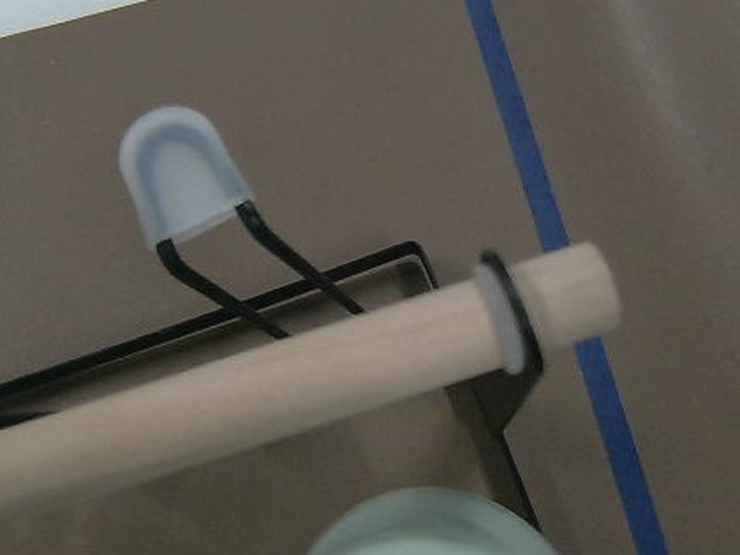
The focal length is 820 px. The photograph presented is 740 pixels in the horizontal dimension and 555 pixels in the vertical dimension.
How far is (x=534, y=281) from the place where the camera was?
0.384 feet

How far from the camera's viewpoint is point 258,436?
11.9 cm

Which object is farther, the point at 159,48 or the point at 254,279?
the point at 159,48

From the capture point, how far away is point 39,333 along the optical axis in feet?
1.033

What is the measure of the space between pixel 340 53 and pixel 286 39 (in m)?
0.024

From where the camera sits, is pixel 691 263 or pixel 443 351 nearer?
pixel 443 351

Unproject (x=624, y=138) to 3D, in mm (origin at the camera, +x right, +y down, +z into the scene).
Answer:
(98, -54, 314)

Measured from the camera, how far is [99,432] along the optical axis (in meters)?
0.118

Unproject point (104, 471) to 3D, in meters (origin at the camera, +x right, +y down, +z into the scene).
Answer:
(-0.038, 0.028, 0.118)

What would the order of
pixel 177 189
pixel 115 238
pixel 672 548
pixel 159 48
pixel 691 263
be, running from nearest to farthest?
pixel 177 189 < pixel 672 548 < pixel 691 263 < pixel 115 238 < pixel 159 48

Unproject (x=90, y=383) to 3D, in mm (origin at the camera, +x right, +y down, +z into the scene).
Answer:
(-105, 40, 309)

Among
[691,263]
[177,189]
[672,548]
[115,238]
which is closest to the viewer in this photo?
[177,189]

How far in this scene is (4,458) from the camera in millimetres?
119

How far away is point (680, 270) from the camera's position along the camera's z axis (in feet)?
0.981

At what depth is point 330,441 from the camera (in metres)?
0.293

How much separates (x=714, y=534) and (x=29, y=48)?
1.075ft

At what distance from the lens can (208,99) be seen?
335 millimetres

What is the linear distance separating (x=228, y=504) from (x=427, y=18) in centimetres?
20.6

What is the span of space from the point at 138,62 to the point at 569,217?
0.188m

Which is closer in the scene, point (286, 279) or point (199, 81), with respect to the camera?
point (286, 279)

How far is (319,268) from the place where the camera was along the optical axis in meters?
0.312

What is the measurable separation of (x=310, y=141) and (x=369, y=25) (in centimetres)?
5.6

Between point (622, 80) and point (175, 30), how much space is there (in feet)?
0.604
